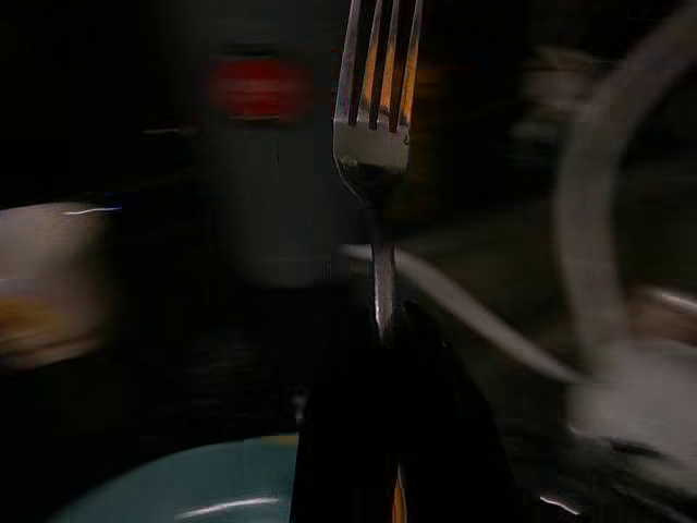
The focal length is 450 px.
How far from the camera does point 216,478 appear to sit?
211 millimetres

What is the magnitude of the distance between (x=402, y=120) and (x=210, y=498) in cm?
18.9

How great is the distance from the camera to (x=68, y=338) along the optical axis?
0.295m

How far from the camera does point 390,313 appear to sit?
9.8cm

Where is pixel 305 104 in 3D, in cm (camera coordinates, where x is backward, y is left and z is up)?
(-27.4, 2.8, 9.6)

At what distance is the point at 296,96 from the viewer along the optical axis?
270 millimetres

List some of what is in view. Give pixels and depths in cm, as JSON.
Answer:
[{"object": "teal plate", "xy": [218, 489], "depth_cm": 20.8}, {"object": "metal fork", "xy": [376, 130], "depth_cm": 12.0}]

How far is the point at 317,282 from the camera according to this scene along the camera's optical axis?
0.354 metres

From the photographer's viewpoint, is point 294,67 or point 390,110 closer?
point 390,110

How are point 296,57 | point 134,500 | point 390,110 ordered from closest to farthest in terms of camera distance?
1. point 390,110
2. point 134,500
3. point 296,57

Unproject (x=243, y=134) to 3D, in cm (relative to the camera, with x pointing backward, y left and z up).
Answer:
(-28.2, 6.8, 7.9)

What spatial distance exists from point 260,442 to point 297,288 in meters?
0.147

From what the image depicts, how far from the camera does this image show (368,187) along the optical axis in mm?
117

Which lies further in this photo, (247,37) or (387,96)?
(247,37)

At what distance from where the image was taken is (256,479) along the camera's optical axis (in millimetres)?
211

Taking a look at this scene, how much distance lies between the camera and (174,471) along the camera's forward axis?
0.212 metres

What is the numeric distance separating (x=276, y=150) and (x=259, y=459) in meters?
0.184

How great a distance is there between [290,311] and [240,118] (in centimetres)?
14.6
